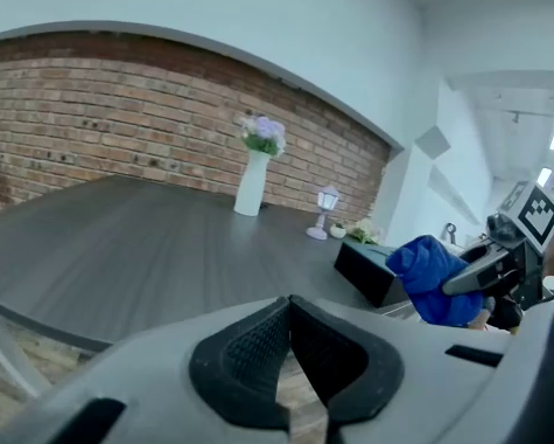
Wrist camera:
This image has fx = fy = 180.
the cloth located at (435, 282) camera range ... 7in.
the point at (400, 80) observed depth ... 35in.
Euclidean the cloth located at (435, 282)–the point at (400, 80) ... 60in.
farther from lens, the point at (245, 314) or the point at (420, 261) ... The point at (420, 261).
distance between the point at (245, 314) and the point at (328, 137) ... 43in.
